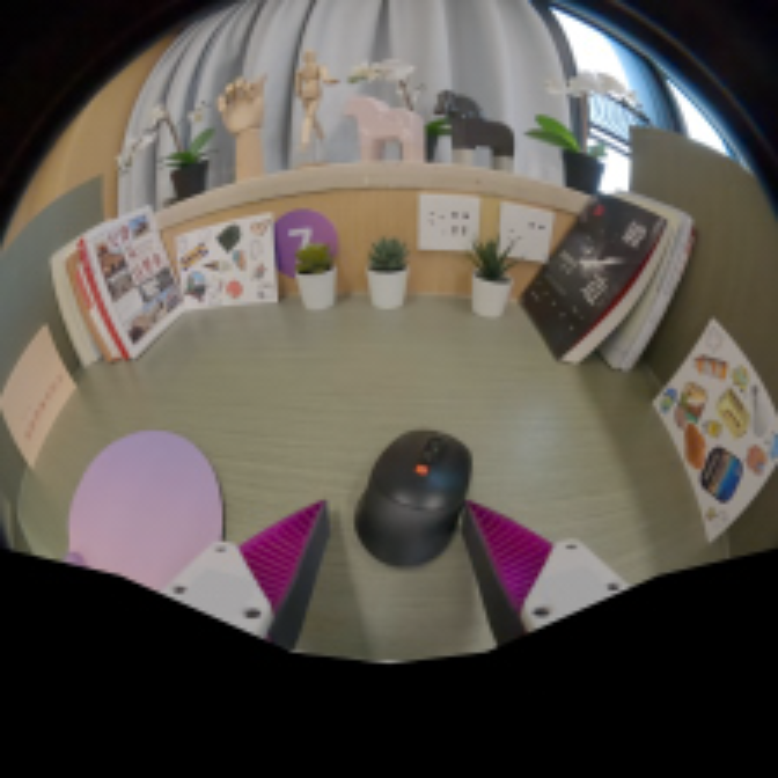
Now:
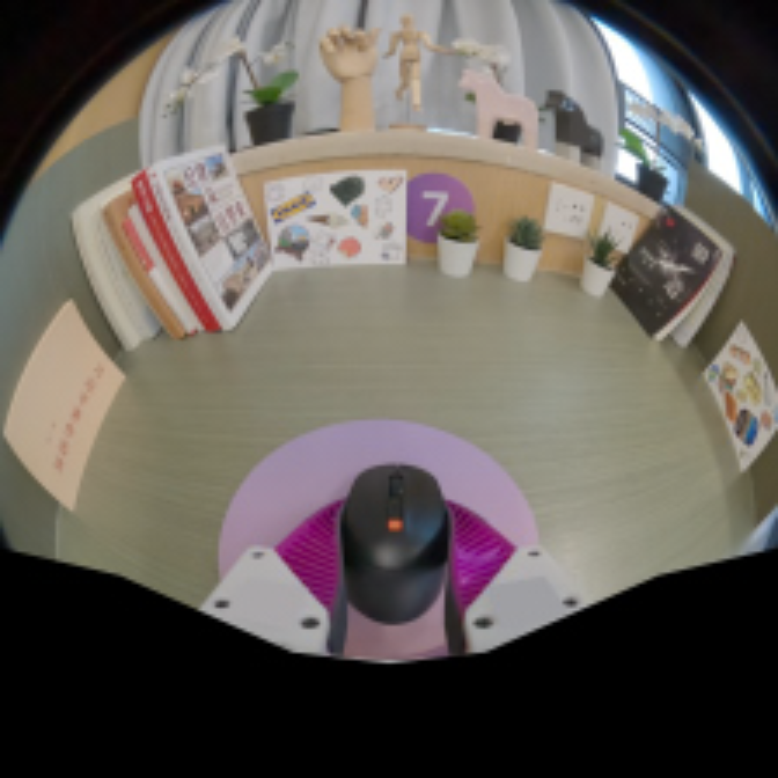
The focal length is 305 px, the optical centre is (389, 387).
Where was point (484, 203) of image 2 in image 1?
[347, 231]
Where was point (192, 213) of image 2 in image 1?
[112, 268]
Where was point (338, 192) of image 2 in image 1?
[223, 240]
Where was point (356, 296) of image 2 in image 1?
[218, 333]
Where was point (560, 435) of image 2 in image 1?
[303, 471]
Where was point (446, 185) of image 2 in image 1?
[308, 220]
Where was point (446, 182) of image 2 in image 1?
[308, 216]
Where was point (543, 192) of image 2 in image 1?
[412, 207]
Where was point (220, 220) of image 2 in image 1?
[136, 271]
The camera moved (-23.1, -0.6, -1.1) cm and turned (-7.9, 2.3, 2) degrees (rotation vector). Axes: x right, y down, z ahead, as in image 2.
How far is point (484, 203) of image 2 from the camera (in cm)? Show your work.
Match in image 1: (347, 231)
Lens distortion: too large to triangulate
Depth ≈ 38.2 cm
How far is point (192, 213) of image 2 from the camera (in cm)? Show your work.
Match in image 1: (112, 268)
Lens distortion: too large to triangulate
Depth ≈ 25.3 cm
